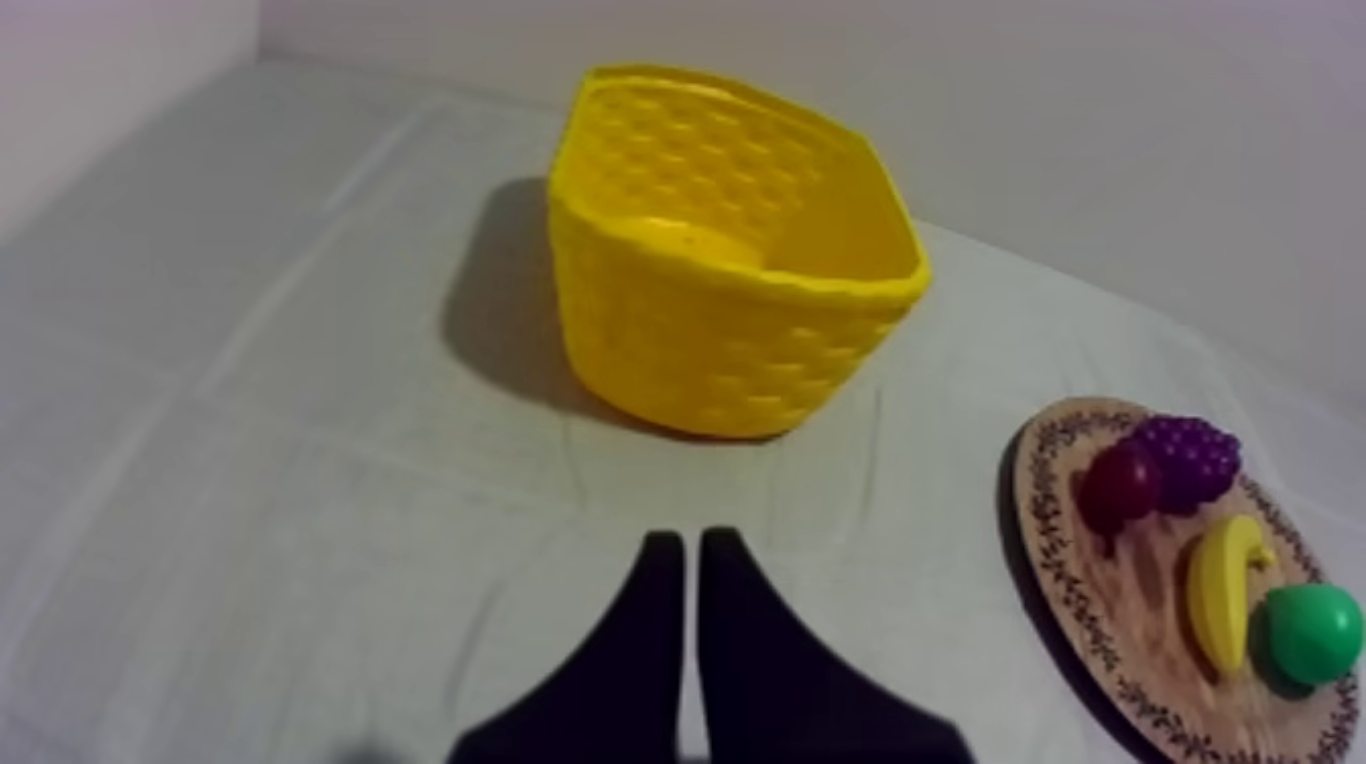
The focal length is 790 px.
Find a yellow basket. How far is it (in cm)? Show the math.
Position in the image: (718, 320)
Edges: (551, 204), (896, 319)
Size in pixels = √((896 − 551)² + (319 − 204)²) = 364 px
Real size ≈ 16.6 cm
Distance from the camera = focal length × real size / size in pixels = 790 × 16.6 / 364 = 36.0 cm
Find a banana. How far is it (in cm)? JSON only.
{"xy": [1230, 545], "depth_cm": 39.6}
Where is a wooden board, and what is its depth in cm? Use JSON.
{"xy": [1240, 720], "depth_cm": 33.9}
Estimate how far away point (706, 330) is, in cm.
34.4
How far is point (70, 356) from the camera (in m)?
0.325
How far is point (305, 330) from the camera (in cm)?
39.1
